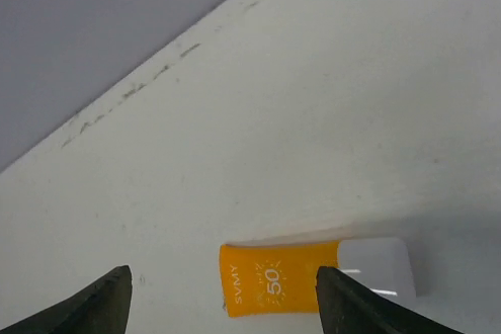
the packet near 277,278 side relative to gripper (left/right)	Right
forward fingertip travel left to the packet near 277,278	3.3 cm
